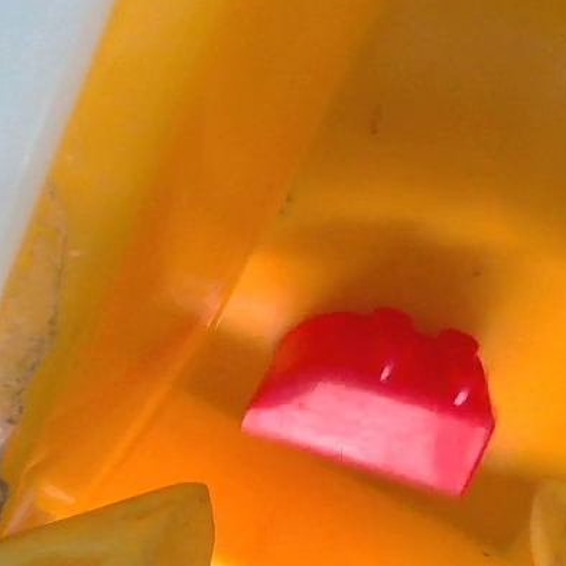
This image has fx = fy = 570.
Input: How far left or right should I steer the arm to line up with the orange bin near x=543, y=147?
Output: Maybe 3.9 centimeters to the right.
Input: How much approach distance remains between the fingertips and the orange bin?
Output: The orange bin: 5.9 centimeters.
Input: From what the wrist cam shows, up or down to be dead-on the orange bin?
Output: Needs to go up.
